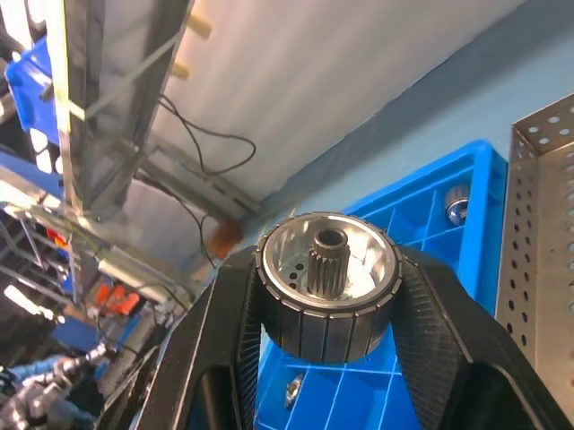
- the spot at pixel (430, 186) z distance from camera: 0.334 m
- Euclidean the spot at pixel (467, 238)–the shiny roller at pixel (328, 292): 0.200 m
- distant one of the shiny roller at pixel (328, 292), the spot at pixel (288, 130): the spot at pixel (288, 130)
